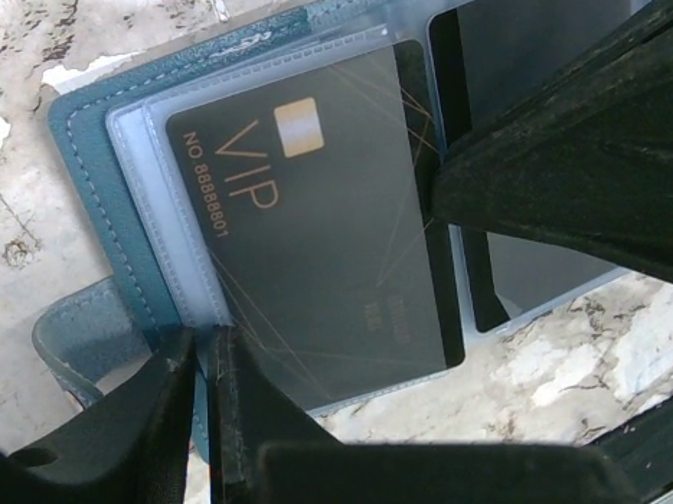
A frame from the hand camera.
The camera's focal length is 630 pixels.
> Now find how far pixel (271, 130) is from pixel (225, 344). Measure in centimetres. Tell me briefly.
~4.6 cm
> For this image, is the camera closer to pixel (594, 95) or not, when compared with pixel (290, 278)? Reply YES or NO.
YES
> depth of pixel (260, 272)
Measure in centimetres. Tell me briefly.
Approximately 14.4 cm.
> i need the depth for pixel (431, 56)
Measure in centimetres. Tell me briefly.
14.4 cm.
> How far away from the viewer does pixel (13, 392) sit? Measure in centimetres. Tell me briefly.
Somewhere near 13.6 cm.
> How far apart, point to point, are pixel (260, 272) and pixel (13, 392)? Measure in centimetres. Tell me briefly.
Best guess: 6.4 cm.
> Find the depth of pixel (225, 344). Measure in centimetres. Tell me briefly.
About 12.4 cm.
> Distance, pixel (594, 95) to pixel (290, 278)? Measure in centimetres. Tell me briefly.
It's about 7.1 cm.
